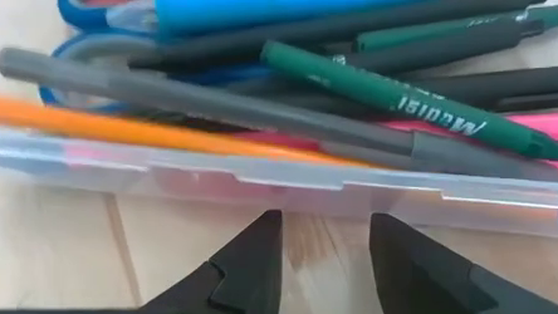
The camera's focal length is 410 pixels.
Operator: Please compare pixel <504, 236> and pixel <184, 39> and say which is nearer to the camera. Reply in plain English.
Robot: Comparing pixel <504, 236> with pixel <184, 39>, the nearer to the camera is pixel <504, 236>.
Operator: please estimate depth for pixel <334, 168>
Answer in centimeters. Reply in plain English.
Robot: The distance from the camera to pixel <334, 168> is 12.0 cm.
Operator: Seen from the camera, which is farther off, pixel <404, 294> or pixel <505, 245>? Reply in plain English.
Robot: Ranking pixel <404, 294> and pixel <505, 245> by depth, the farther comes out as pixel <505, 245>.
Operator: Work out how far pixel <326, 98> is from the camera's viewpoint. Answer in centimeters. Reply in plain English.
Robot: Seen from the camera, pixel <326, 98> lies at a depth of 12.9 cm.
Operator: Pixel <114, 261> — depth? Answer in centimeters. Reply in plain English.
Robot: The camera depth at pixel <114, 261> is 12.4 cm.
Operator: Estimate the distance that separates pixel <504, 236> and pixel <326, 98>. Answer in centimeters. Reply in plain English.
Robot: As the crow flies, pixel <504, 236> to pixel <326, 98> is 6.8 cm.
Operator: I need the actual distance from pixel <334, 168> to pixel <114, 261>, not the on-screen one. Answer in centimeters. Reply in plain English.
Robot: From pixel <334, 168> to pixel <114, 261> it is 7.2 cm.
